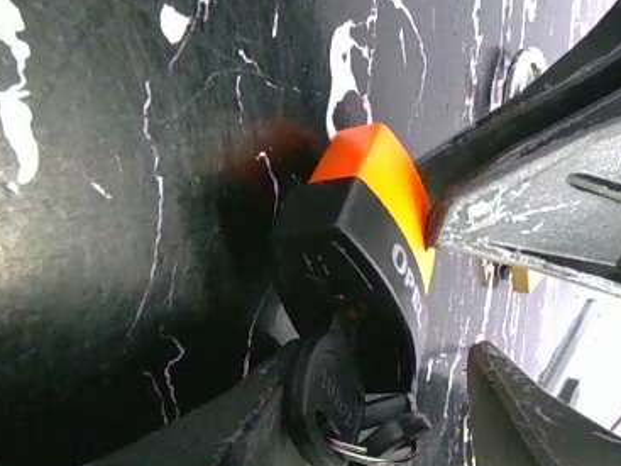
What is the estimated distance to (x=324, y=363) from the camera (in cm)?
12.0

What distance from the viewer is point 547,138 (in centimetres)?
15.0

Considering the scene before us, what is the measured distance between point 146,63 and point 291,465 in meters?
0.07

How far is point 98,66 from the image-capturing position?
0.322 feet

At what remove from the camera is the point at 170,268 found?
0.375ft

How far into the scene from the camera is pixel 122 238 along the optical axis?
10.5 centimetres

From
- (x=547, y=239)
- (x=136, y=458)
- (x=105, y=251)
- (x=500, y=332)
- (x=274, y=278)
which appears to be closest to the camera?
(x=136, y=458)

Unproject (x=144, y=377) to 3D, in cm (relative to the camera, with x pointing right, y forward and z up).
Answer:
(-2.7, 11.2, -2.4)

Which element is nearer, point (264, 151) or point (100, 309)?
point (100, 309)

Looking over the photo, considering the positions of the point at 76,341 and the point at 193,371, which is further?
the point at 193,371

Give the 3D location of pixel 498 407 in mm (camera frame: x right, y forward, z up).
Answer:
(31, 106, -29)

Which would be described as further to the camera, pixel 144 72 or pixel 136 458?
pixel 144 72

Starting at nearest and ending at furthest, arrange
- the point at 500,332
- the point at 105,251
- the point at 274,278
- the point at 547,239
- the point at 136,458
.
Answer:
the point at 136,458, the point at 105,251, the point at 274,278, the point at 547,239, the point at 500,332

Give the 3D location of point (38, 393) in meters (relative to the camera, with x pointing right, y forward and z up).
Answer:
(-0.037, 0.094, -0.022)

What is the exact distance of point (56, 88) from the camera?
9.3 centimetres

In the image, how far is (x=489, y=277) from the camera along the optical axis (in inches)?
11.49

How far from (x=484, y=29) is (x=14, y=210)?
0.20 m

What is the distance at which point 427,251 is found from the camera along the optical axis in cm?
14.3

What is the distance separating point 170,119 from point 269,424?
5.1cm

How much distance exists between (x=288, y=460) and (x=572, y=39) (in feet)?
1.20

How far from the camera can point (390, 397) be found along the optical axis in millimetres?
132

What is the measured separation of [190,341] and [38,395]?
0.101 ft

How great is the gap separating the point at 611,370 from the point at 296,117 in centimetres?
74.4
